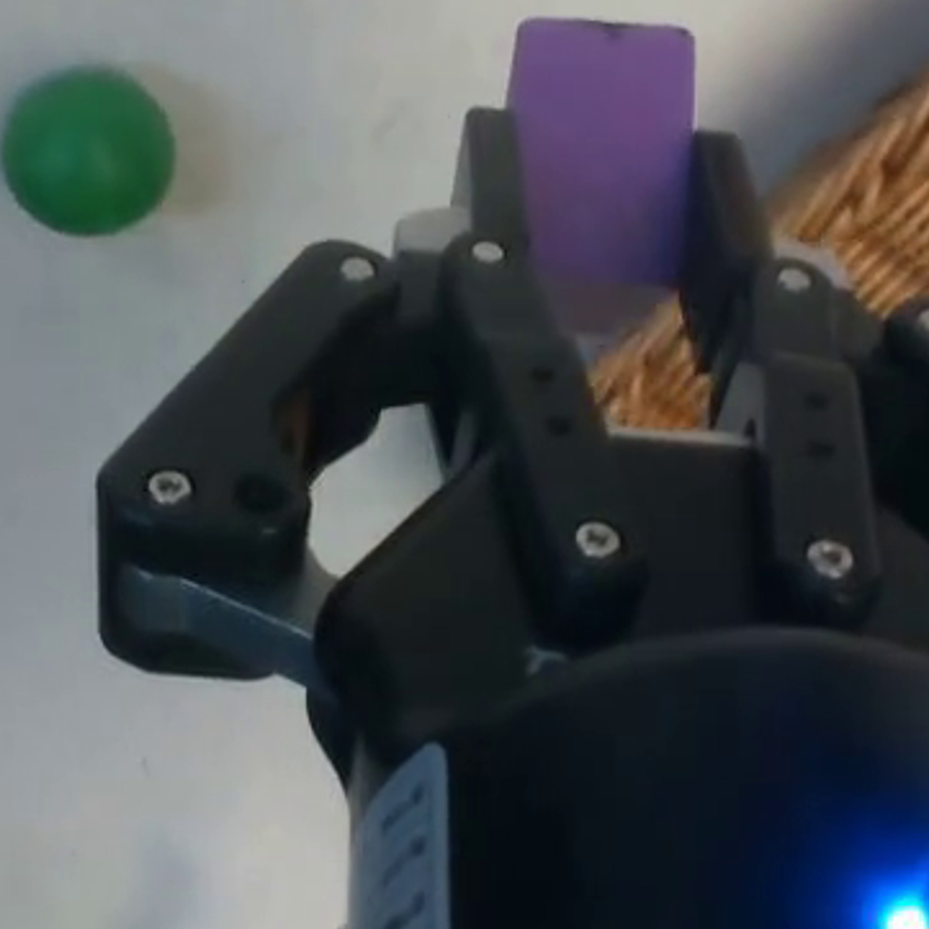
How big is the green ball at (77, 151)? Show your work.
Actual size ≈ 4.3 cm
Endpoints: (3, 151), (173, 151)
Size in pixels = 173 - 3 = 170 px
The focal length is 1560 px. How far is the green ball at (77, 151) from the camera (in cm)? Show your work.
Distance from the camera = focal length × actual size / size in pixels = 1560 × 4.3 / 170 = 39.5 cm
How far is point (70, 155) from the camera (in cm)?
39.2
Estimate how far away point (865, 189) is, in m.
0.371
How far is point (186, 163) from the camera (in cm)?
43.6
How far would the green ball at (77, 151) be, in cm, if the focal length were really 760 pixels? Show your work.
Distance from the camera = focal length × actual size / size in pixels = 760 × 4.3 / 170 = 19.2 cm
